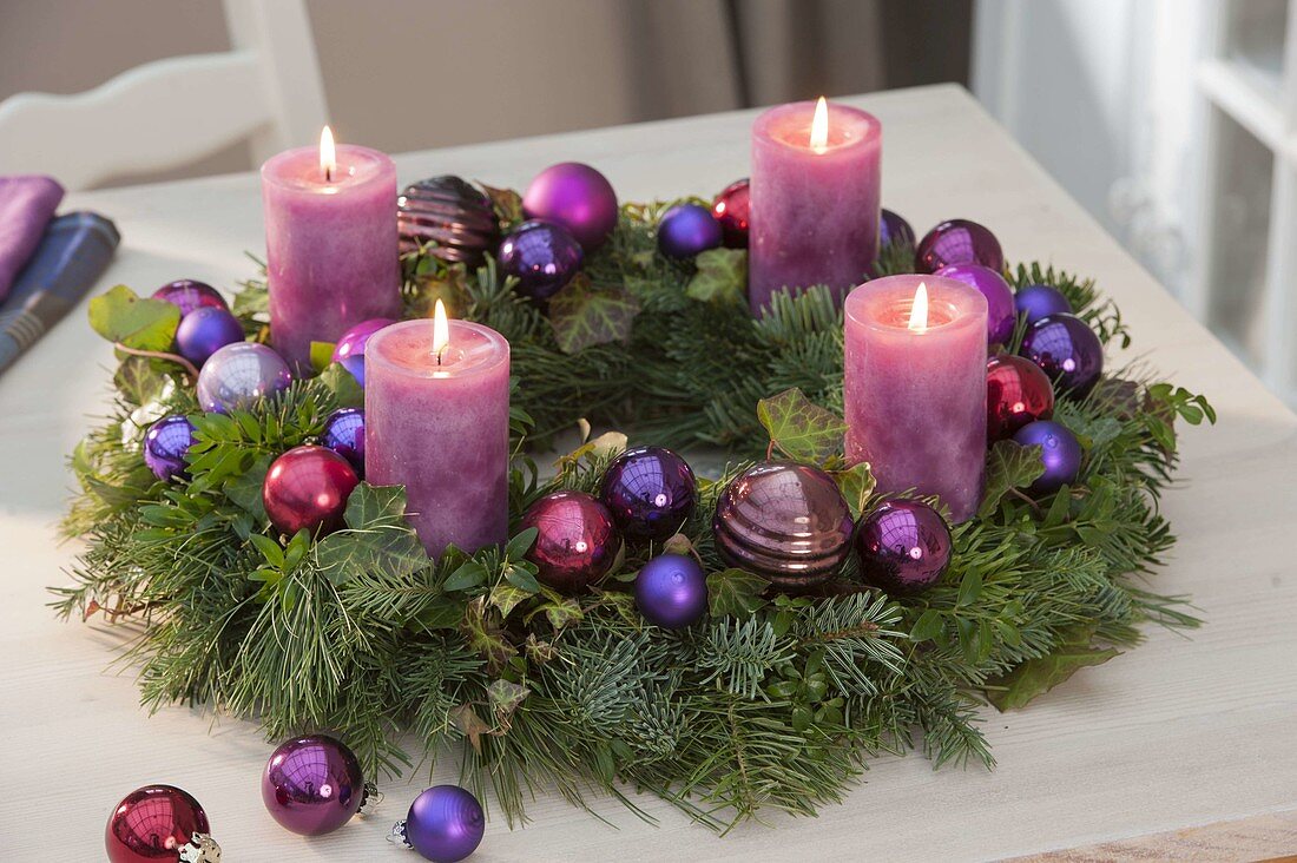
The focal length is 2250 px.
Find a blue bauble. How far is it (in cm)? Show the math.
Location: (241, 376)
Endpoints: (197, 392), (285, 362)
Size in the image = √((285 − 197)² + (392 − 362)²) = 93 px
Real size ≈ 4.2 cm
Depth = focal length × real size / size in the image = 2250 × 4.2 / 93 = 101.6 cm
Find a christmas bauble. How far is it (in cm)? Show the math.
Location: (783, 525)
Endpoints: (716, 505), (850, 542)
Size in the image = √((850 − 716)² + (542 − 505)²) = 139 px
Real size ≈ 5.6 cm
Depth = focal length × real size / size in the image = 2250 × 5.6 / 139 = 90.6 cm
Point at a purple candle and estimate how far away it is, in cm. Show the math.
Location: (440, 427)
Endpoints: (422, 321), (463, 549)
Size in the image = √((463 − 422)² + (549 − 321)²) = 232 px
Real size ≈ 9.6 cm
Depth = focal length × real size / size in the image = 2250 × 9.6 / 232 = 93.1 cm
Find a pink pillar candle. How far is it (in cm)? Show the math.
Location: (919, 387)
Endpoints: (903, 275), (955, 519)
Size in the image = √((955 − 903)² + (519 − 275)²) = 249 px
Real size ≈ 10.5 cm
Depth = focal length × real size / size in the image = 2250 × 10.5 / 249 = 94.9 cm
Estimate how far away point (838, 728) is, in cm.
90.6
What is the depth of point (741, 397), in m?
1.11
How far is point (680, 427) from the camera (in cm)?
112.4
